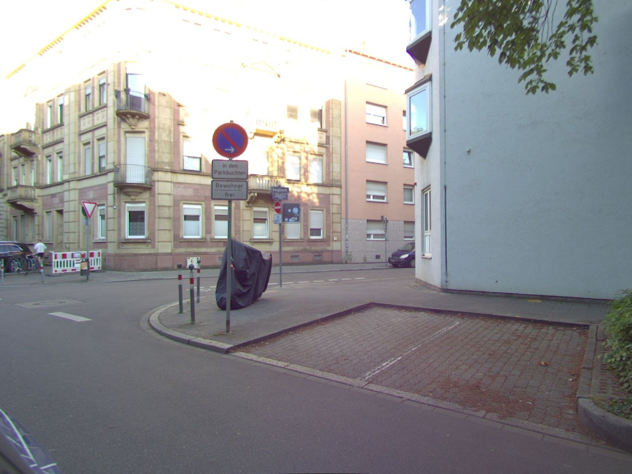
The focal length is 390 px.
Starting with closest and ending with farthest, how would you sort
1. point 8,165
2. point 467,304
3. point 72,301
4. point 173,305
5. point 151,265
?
point 467,304, point 173,305, point 72,301, point 151,265, point 8,165

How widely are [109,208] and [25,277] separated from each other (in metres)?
4.77

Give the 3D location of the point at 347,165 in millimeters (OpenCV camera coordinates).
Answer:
(2182, -4765, 26791)

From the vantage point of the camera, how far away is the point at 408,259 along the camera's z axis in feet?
80.2

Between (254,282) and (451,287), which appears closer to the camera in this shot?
(254,282)

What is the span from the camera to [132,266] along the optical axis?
66.3 feet

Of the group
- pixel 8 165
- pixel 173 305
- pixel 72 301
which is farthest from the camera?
pixel 8 165

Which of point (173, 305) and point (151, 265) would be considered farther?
point (151, 265)

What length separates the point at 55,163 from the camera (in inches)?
1003

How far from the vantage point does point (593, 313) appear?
7.31 meters

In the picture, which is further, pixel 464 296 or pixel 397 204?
pixel 397 204

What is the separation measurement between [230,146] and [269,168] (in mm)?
17574

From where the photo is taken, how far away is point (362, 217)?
1077 inches

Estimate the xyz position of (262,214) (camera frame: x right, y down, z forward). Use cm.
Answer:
(-314, -129, 2354)

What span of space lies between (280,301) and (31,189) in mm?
24705

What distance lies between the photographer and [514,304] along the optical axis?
27.6ft

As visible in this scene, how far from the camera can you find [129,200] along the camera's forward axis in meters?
20.4

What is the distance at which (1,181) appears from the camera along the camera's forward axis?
31251 mm

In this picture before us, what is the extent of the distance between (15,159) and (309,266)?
23.2 metres

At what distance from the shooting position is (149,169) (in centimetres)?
2051

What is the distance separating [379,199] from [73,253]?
65.3 feet

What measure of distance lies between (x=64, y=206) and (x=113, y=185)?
607 centimetres

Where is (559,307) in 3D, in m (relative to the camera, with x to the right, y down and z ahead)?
(5.11, 1.43, 8.12)
